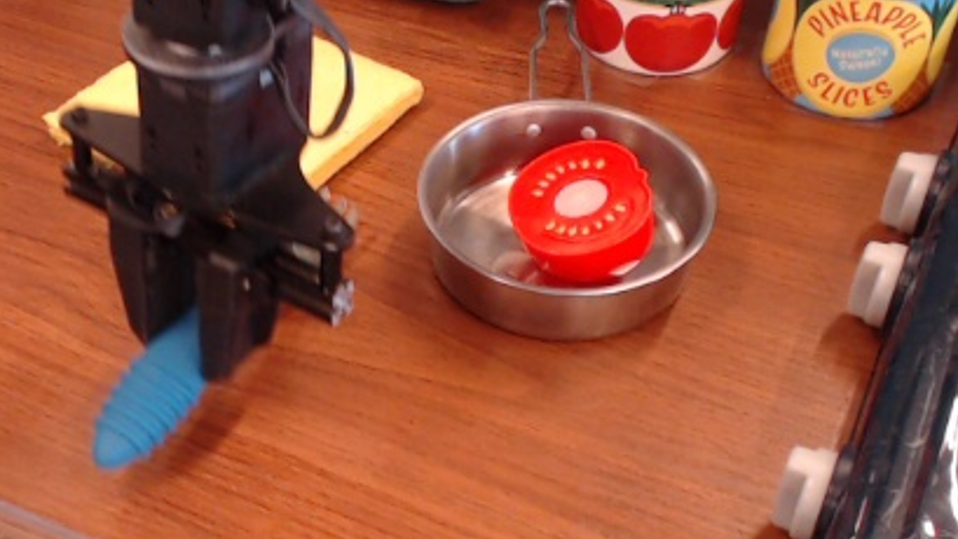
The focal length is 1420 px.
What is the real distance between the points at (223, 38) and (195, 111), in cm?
2.4
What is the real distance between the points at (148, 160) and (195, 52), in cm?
4.5
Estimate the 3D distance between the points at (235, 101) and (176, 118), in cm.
1.7
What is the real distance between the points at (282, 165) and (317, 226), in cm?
3.0
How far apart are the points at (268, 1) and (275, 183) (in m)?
0.06
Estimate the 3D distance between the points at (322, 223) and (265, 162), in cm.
3.0
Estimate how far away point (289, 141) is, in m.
0.41
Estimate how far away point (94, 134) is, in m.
0.41
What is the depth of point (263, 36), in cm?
37.2
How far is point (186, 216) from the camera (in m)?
0.41
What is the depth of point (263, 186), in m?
0.40
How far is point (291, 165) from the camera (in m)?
0.41
